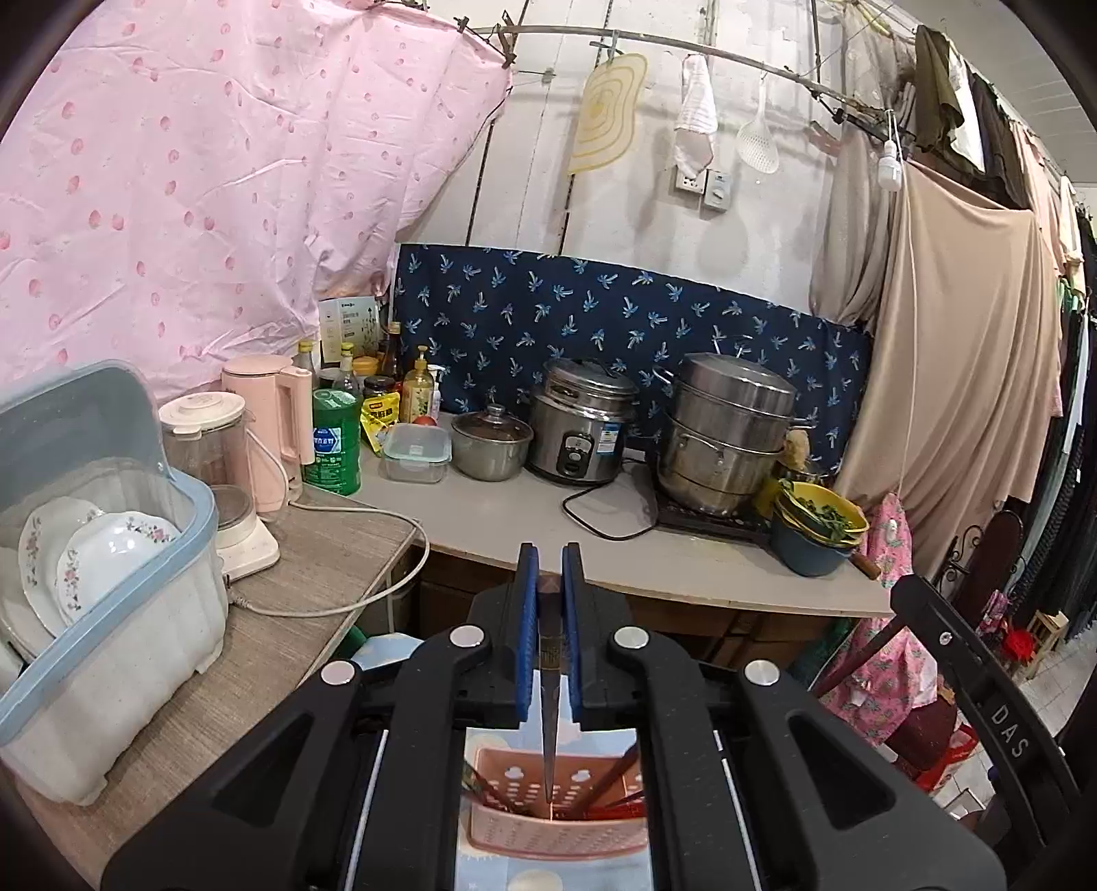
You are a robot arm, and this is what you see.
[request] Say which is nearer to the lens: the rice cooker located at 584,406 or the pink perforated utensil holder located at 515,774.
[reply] the pink perforated utensil holder
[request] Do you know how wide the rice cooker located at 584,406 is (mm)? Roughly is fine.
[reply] 228 mm
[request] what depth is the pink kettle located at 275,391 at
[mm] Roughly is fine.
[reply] 553 mm
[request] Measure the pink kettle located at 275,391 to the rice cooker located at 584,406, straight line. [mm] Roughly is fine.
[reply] 624 mm
